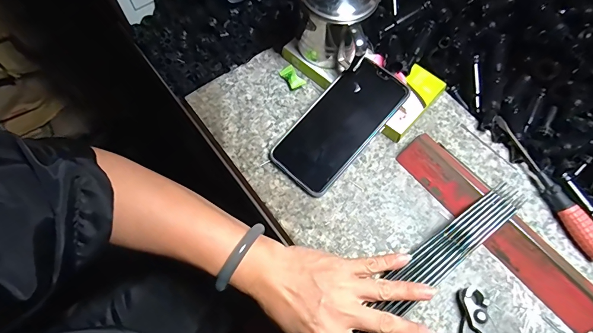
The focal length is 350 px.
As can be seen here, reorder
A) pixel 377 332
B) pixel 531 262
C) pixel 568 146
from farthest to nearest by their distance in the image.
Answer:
pixel 568 146
pixel 531 262
pixel 377 332

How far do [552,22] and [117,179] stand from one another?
47.4 centimetres

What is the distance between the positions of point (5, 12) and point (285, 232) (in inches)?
34.07

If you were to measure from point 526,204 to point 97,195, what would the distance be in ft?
1.363

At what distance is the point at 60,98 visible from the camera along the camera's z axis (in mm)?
1130

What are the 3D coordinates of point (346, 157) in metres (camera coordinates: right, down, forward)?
(0.052, -0.010, 0.366)

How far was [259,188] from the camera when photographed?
374 millimetres

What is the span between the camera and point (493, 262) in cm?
34.8

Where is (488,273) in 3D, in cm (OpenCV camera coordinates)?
(18.7, 10.5, 34.4)

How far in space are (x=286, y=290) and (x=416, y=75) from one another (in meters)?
0.283

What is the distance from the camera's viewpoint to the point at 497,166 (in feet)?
1.284

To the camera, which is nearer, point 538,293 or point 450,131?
point 538,293

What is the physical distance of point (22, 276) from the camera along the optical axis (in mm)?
224

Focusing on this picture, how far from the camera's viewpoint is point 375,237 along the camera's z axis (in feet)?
1.168

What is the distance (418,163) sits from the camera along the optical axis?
1.237 feet

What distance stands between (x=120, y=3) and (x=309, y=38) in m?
0.235

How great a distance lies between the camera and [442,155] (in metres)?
0.368

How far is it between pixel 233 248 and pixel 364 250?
131mm

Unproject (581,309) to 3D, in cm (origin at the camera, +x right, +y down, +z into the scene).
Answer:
(25.8, 13.0, 31.9)

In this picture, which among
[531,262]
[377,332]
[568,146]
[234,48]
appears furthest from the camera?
[234,48]

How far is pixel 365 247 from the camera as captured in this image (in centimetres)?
35.1

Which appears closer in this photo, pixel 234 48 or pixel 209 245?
pixel 209 245

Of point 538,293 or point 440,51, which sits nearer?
point 538,293
